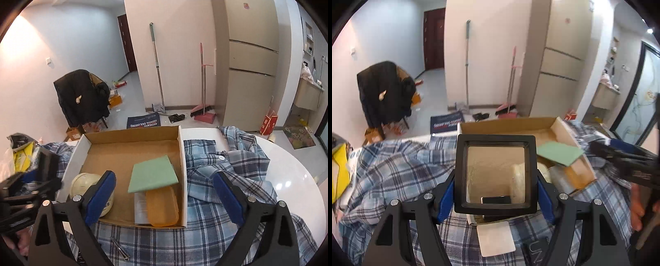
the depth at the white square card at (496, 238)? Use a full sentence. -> The white square card at (496, 238) is at a depth of 12.5 centimeters.
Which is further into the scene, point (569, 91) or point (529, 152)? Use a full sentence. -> Between point (569, 91) and point (529, 152), the greater distance from the camera belongs to point (569, 91).
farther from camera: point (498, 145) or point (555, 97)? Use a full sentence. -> As for point (498, 145) and point (555, 97), the farther away is point (555, 97).
